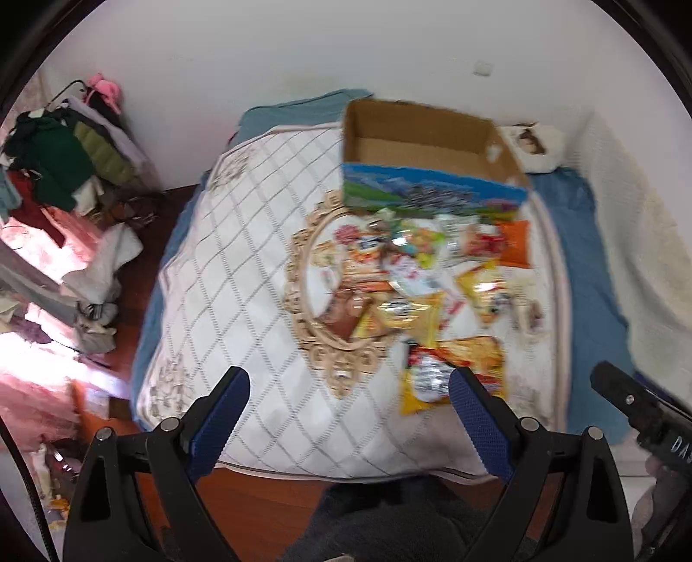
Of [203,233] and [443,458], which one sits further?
[203,233]

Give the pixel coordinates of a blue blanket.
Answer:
(579, 242)

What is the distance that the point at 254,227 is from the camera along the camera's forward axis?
0.438 meters

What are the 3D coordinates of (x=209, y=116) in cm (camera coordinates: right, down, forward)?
(-71.8, -91.6, 103.6)

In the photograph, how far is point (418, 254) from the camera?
403mm

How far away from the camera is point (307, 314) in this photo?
383 mm

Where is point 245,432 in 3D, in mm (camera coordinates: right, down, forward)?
(-151, 210, 339)

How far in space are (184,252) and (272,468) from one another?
1.356ft

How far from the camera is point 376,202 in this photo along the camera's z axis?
39.7 centimetres

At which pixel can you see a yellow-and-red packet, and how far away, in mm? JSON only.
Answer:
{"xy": [431, 376], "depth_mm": 342}

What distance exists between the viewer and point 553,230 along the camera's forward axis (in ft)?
1.439

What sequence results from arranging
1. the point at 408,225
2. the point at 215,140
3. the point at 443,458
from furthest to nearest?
the point at 215,140, the point at 408,225, the point at 443,458

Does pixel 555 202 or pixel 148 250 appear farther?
pixel 148 250

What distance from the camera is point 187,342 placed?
0.382 meters

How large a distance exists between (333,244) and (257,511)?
120.9 cm

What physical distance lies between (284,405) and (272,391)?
0.027m

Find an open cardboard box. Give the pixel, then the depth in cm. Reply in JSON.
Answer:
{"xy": [424, 156], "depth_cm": 50.8}

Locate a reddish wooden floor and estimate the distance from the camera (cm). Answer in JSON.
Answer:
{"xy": [268, 497], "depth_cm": 88.0}

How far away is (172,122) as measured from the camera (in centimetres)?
102.5

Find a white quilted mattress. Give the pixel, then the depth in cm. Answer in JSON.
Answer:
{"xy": [242, 242], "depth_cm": 42.7}

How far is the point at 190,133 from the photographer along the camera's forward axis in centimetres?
111.5

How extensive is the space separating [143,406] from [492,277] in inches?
26.20
